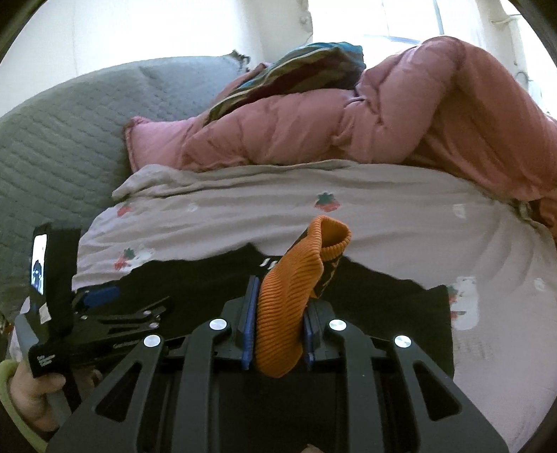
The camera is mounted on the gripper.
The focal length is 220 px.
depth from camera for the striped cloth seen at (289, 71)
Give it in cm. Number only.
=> 47.8
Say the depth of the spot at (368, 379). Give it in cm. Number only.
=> 4.8
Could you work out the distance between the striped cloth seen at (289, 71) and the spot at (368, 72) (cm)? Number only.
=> 21.0
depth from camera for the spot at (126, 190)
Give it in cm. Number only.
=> 57.8
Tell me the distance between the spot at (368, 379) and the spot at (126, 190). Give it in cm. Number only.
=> 76.1
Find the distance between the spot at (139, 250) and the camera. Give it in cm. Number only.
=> 39.2
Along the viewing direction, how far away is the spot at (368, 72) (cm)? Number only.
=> 41.0
